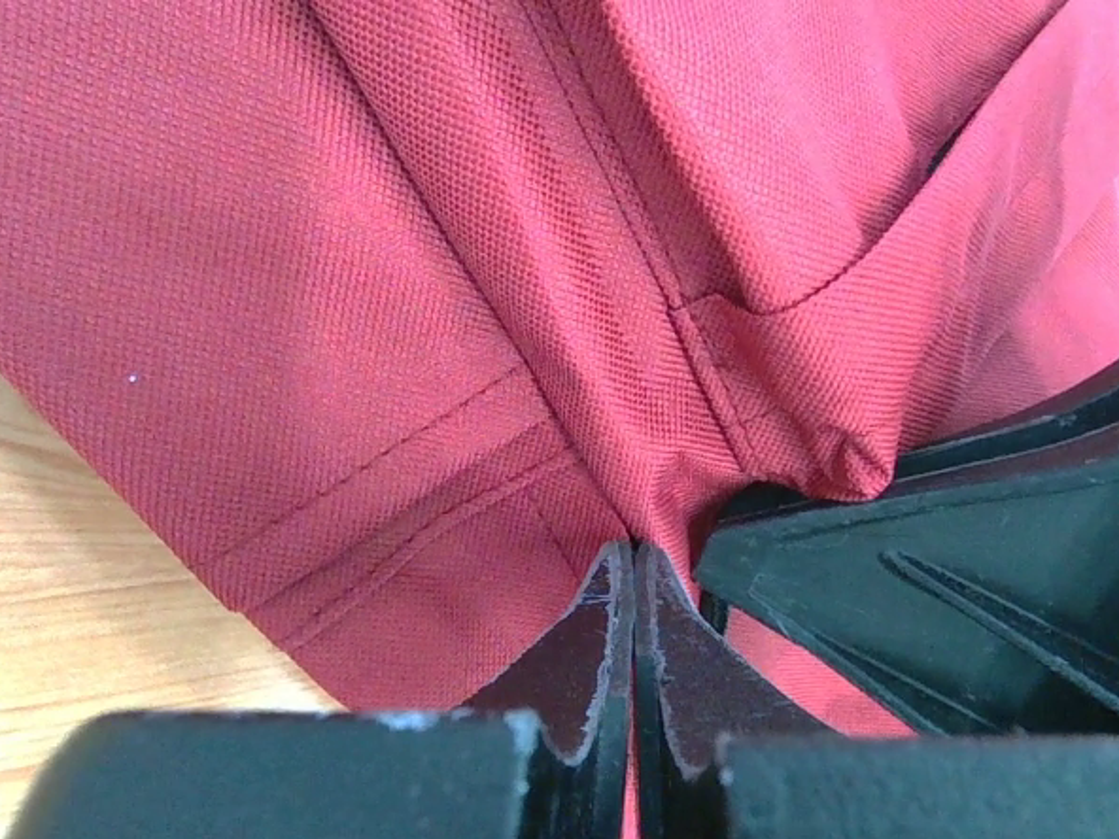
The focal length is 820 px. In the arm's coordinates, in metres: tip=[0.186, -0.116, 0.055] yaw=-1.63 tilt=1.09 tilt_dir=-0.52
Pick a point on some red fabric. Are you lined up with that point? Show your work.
Red fabric: pixel (577, 407)
Where the gripper would land if lowered vertically: (490, 539)
Offset right in the picture ≈ -0.016 m, ignoring height (the point only appears right of the landing spot because of the viewpoint)
Offset up in the picture ≈ 0.025 m
Picture right, in the arm's axes = (cos(yaw), sin(yaw)) = (cos(-1.63), sin(-1.63)) = (-0.059, -0.998)
Picture up, in the arm's axes = (-sin(yaw), cos(yaw)) = (0.998, -0.059)
Move = offset right · picture right + offset up · picture up = -0.016 · (-0.059, -0.998) + 0.025 · (0.998, -0.059) = (0.026, 0.014) m
Target = tip + move = (0.186, -0.116) + (0.026, 0.014) = (0.212, -0.102) m
Distance to move = √(0.026² + 0.014²) = 0.030 m
Lined up (within 0.02 m)? 0.030 ≥ 0.02, so no
